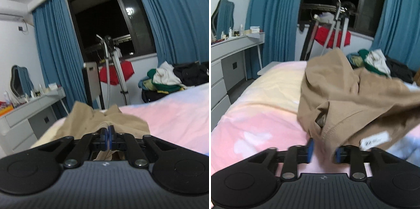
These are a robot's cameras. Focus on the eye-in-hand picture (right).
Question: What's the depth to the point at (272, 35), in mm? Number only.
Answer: 1407

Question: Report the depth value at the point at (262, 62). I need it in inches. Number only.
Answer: 63.3

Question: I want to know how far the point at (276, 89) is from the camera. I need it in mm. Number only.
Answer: 369

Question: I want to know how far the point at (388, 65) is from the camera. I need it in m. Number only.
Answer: 1.077

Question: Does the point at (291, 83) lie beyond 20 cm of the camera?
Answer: yep

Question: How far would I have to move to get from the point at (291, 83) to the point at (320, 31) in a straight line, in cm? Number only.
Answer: 99.2

